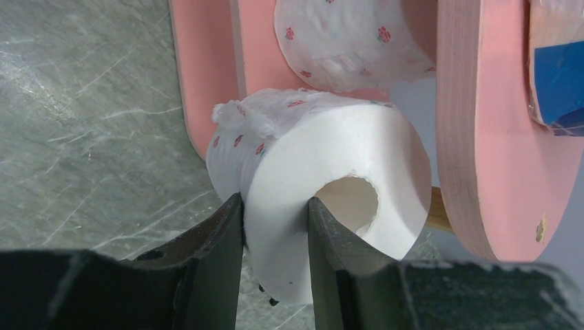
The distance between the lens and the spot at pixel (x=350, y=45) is 19 cm.
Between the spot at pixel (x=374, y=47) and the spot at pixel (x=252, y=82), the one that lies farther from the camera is the spot at pixel (x=252, y=82).
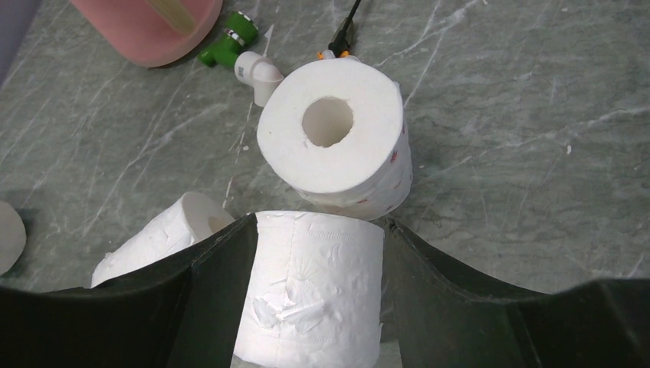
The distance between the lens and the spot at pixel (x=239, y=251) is 12 cm.
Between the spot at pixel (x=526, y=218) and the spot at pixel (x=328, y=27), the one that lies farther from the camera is the spot at pixel (x=328, y=27).
